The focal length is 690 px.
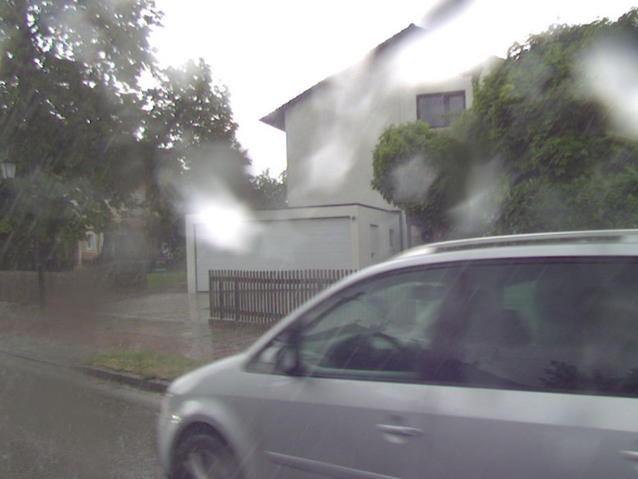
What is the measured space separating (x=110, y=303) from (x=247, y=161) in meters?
9.66

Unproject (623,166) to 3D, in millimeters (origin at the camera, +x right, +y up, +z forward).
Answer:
(3972, 929, 8713)

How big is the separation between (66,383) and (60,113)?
19971 millimetres

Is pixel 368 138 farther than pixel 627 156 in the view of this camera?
Yes

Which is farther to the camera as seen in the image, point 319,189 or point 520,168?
point 319,189

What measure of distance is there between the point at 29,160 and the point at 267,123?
927 centimetres

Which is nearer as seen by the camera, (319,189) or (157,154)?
(157,154)

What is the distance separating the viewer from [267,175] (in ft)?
260

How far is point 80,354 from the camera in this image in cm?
1156

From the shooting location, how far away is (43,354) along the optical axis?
1204cm

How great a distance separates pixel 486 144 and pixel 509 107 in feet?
2.13

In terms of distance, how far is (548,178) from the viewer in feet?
29.4

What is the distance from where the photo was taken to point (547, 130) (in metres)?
8.97

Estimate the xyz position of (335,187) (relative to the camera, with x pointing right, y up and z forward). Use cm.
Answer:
(72, 204, 2796)

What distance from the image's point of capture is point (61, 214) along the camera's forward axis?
80.7 ft

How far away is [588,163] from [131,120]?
72.4 feet

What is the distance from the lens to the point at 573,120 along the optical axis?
28.8 feet

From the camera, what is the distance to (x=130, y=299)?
22.8 m

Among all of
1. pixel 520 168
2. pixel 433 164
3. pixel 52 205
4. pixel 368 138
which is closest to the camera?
pixel 520 168

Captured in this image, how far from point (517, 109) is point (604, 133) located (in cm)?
118

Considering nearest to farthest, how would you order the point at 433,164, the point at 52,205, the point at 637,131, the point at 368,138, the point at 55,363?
1. the point at 637,131
2. the point at 55,363
3. the point at 433,164
4. the point at 52,205
5. the point at 368,138

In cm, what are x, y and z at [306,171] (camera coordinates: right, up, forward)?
(-46, 273, 2840)

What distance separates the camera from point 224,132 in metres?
26.7
